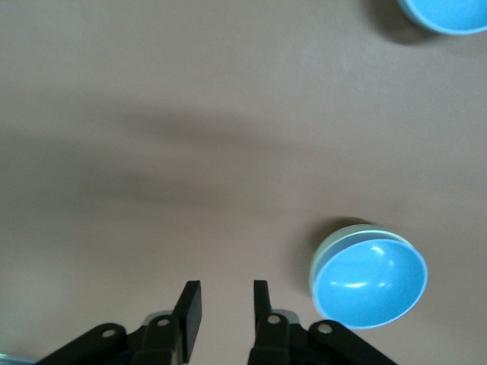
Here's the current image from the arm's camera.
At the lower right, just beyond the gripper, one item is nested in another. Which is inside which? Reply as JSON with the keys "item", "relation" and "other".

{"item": "blue bowl", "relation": "in", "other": "pale green bowl"}

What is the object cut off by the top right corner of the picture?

A blue bowl

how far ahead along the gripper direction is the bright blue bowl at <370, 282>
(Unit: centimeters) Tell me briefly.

21.7cm ahead.

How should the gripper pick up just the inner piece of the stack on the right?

Pinch only its rim and lift gently

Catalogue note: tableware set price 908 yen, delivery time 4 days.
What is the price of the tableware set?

The tableware set costs 908 yen.

